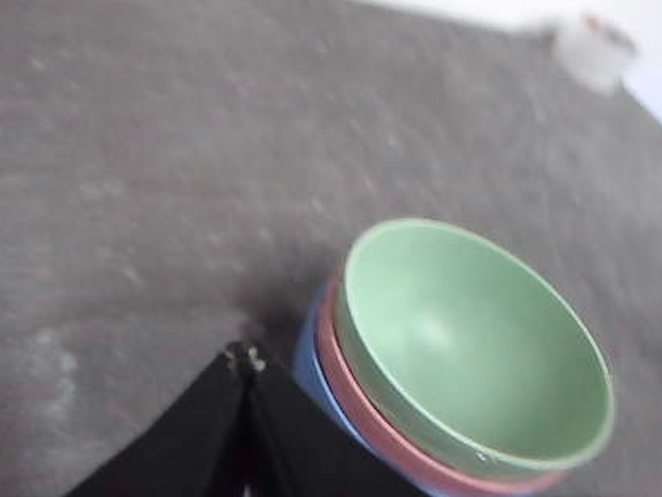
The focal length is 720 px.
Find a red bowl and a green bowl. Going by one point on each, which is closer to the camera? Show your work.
Red bowl: pixel (446, 481), depth ≈ 32.5 cm
Green bowl: pixel (463, 346), depth ≈ 45.0 cm
Depths: 32.5 < 45.0
Answer: red bowl
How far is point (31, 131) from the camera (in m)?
0.502
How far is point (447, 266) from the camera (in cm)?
43.1
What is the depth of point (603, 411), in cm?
35.5
